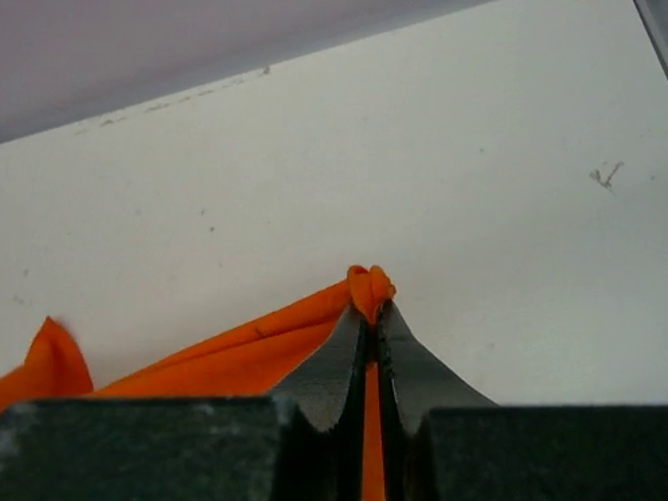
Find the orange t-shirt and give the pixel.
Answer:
(207, 357)

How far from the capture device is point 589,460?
3.1 centimetres

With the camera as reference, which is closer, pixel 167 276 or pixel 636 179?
pixel 636 179

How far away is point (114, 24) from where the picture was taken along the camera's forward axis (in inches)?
24.65

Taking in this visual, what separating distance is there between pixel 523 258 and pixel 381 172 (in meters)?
0.183

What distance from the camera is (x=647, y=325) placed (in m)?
0.469

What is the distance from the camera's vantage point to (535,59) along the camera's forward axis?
1.904 feet

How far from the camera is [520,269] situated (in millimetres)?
518

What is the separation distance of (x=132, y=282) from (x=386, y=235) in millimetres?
307

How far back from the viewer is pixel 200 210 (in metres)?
0.646

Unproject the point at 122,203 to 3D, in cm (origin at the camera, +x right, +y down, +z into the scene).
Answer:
(-26.3, -5.9, 68.2)

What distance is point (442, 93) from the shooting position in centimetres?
60.0

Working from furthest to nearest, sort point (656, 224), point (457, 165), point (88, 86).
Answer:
point (88, 86), point (457, 165), point (656, 224)

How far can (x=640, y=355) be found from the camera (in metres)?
0.464

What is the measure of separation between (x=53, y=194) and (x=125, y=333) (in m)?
0.233

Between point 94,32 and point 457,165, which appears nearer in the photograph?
point 457,165

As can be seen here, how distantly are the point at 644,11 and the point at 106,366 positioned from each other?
0.738 metres

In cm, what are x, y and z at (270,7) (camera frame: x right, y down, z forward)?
(-7.5, -29.0, 62.6)
